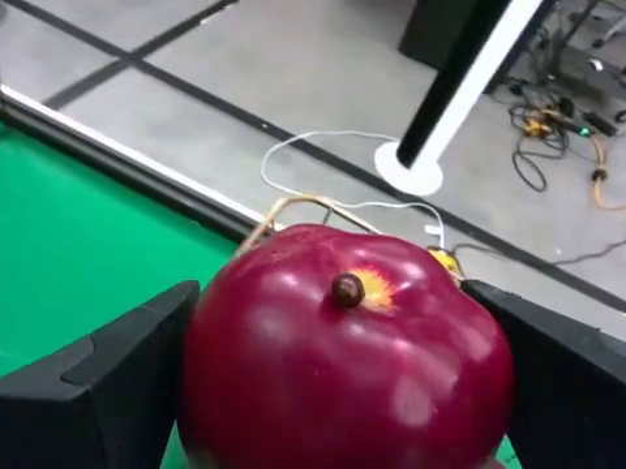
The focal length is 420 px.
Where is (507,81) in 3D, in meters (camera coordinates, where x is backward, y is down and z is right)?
(-2.604, -0.939, 1.194)

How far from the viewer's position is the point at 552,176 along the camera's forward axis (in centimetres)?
212.2

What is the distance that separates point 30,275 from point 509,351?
34.1 centimetres

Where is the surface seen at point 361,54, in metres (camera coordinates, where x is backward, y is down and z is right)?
(-2.337, -0.999, 0.269)

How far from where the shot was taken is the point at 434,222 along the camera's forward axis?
1.690 metres

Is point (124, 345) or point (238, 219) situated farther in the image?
point (238, 219)

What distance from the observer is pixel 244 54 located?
81.49 inches

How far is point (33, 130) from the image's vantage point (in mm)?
384

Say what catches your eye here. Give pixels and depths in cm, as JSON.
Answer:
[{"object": "dark red apple", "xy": [344, 345], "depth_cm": 6.9}]

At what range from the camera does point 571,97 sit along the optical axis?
8.775ft

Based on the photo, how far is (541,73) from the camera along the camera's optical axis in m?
2.684

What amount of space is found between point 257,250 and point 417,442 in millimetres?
47

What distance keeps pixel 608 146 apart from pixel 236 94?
2.109 meters

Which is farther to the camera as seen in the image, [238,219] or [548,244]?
[548,244]

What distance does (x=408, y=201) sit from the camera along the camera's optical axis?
1729mm

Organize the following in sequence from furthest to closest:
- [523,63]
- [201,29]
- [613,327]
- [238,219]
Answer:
[523,63], [201,29], [613,327], [238,219]

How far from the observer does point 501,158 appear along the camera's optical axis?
6.912 feet

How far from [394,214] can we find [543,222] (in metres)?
0.739
